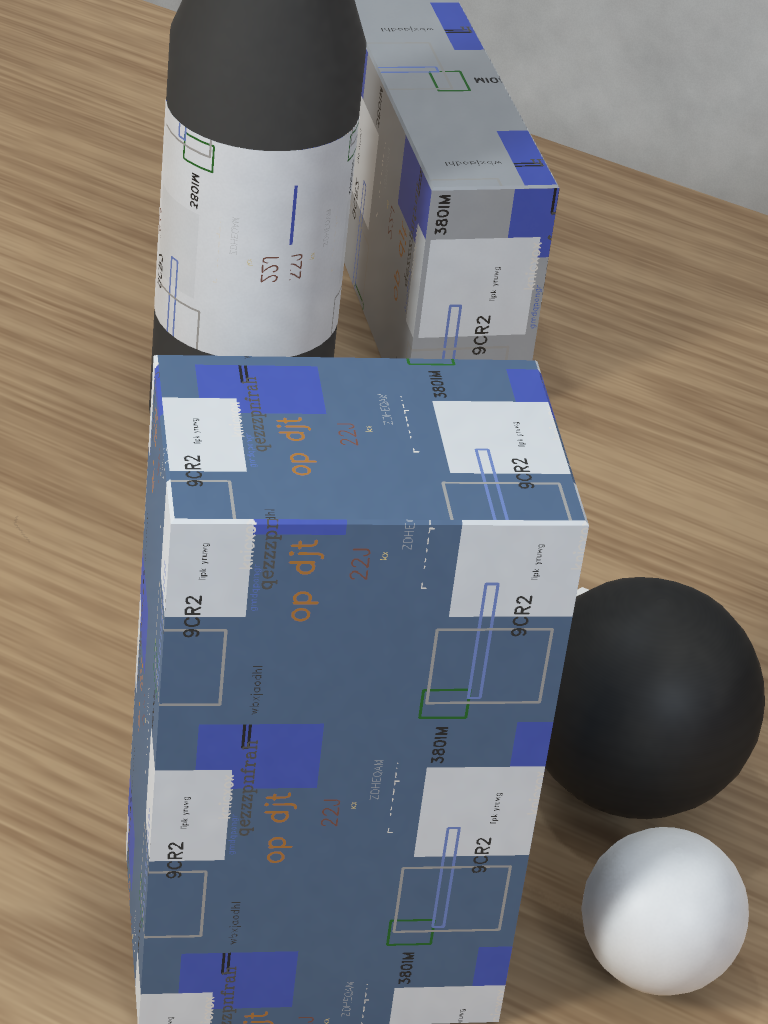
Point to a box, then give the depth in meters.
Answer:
(444, 193), 0.831 meters

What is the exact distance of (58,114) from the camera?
1029 mm

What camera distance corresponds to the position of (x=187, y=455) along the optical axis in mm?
574

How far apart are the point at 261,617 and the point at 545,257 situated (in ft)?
1.023

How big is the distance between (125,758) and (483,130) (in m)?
0.261

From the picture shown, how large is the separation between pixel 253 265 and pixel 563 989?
25.5 centimetres

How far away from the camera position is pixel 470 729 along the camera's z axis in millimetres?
600

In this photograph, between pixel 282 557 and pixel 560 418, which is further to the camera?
pixel 560 418

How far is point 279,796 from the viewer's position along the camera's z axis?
0.605 meters

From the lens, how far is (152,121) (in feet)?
3.385

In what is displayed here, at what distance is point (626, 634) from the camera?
0.693m

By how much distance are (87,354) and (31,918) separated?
0.269m

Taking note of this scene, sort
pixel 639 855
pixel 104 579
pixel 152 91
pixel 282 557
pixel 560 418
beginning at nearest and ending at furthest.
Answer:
1. pixel 282 557
2. pixel 639 855
3. pixel 104 579
4. pixel 560 418
5. pixel 152 91

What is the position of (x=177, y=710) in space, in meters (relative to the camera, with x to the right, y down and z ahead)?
(-0.046, 0.045, 0.586)

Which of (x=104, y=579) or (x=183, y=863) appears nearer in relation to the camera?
(x=183, y=863)

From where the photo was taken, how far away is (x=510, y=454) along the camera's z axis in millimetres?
587

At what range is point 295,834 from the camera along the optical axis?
61.3cm

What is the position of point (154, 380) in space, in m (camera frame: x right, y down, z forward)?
(-0.053, -0.030, 0.603)
